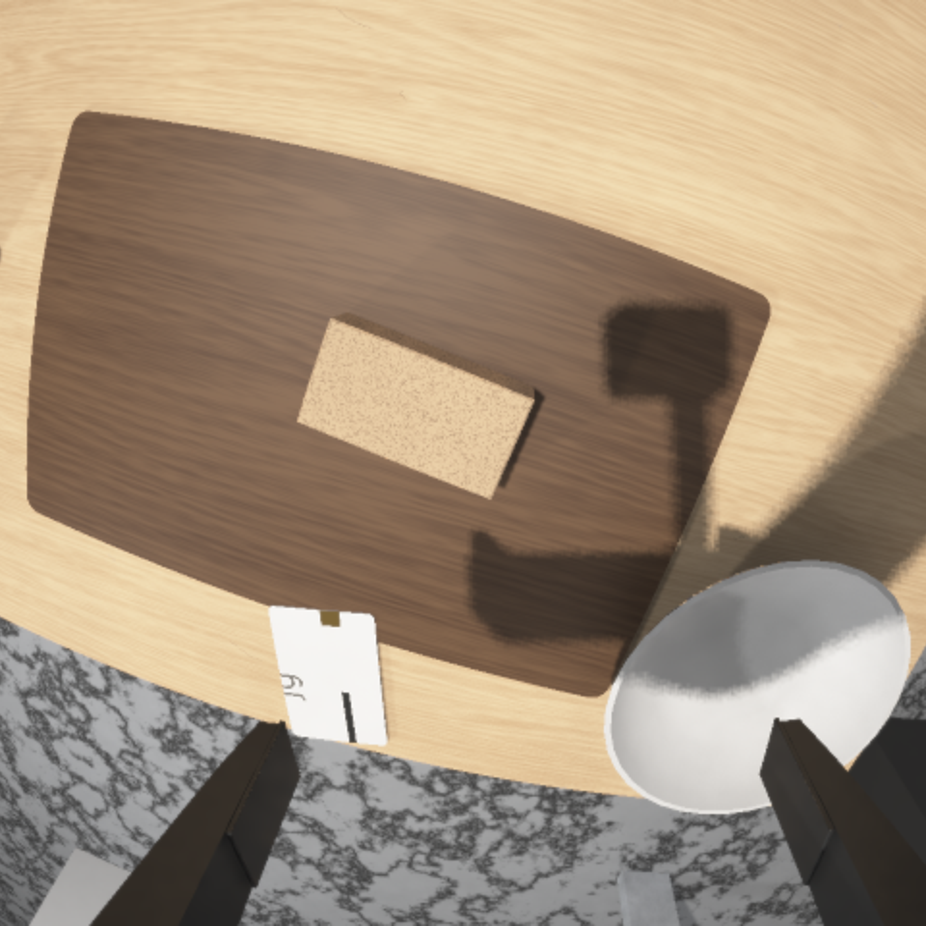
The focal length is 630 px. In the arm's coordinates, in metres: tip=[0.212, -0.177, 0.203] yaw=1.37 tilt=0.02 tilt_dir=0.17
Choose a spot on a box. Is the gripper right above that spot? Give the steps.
Box: at (415, 404)
Going straight down, the gripper lands at: (525, 477)
Gap right in the picture ≈ -0.039 m
Gap up in the picture ≈ 0.038 m
Picture right, in the arm's axes = (cos(yaw), sin(yaw)) = (cos(1.37), sin(1.37)) = (0.199, 0.980)
Picture up, in the arm's axes = (-sin(yaw), cos(yaw)) = (-0.980, 0.199)
Move = gap right · picture right + gap up · picture up = -0.039 · (0.199, 0.980) + 0.038 · (-0.980, 0.199) = (-0.045, -0.031) m
Target = tip + move = (0.212, -0.177) + (-0.045, -0.031) = (0.167, -0.208) m
Length of the move = √((-0.045)² + (-0.031)²) = 0.055 m
Lined up (within 0.02 m)? 0.055 ≥ 0.02, so no
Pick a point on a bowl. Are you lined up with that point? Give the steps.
Bowl: at (751, 676)
Going straight down, the gripper lands at: (525, 477)
Gap right in the picture ≈ 0.114 m
Gap up in the picture ≈ -0.107 m
Picture right, in the arm's axes = (cos(yaw), sin(yaw)) = (cos(1.37), sin(1.37)) = (0.199, 0.980)
Picture up, in the arm's axes = (-sin(yaw), cos(yaw)) = (-0.980, 0.199)
Move = gap right · picture right + gap up · picture up = 0.114 · (0.199, 0.980) + (-0.107) · (-0.980, 0.199) = (0.128, 0.090) m
Target = tip + move = (0.212, -0.177) + (0.128, 0.090) = (0.340, -0.087) m
Length of the move = √(0.128² + 0.090²) = 0.156 m
Lined up (within 0.02 m)? 0.156 ≥ 0.02, so no
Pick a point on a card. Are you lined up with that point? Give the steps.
Card: at (330, 674)
Going straight down, the gripper lands at: (525, 477)
Gap right in the picture ≈ -0.099 m
Gap up in the picture ≈ -0.105 m
Picture right, in the arm's axes = (cos(yaw), sin(yaw)) = (cos(1.37), sin(1.37)) = (0.199, 0.980)
Picture up, in the arm's axes = (-sin(yaw), cos(yaw)) = (-0.980, 0.199)
Move = gap right · picture right + gap up · picture up = -0.099 · (0.199, 0.980) + (-0.105) · (-0.980, 0.199) = (0.083, -0.118) m
Target = tip + move = (0.212, -0.177) + (0.083, -0.118) = (0.295, -0.295) m
Length of the move = √(0.083² + (-0.118)²) = 0.144 m
Lined up (within 0.02 m)? 0.144 ≥ 0.02, so no
